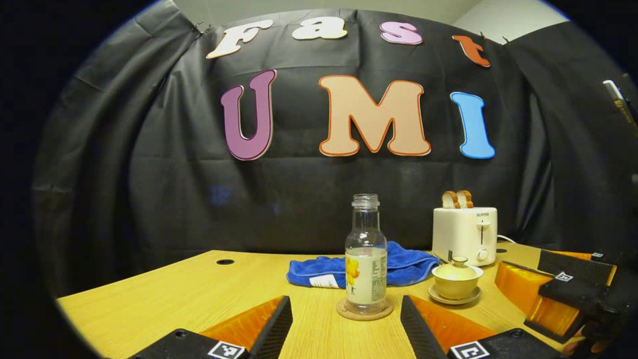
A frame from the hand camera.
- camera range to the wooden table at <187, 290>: 32 cm
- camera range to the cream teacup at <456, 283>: 22 cm
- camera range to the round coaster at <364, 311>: 25 cm
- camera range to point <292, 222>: 64 cm
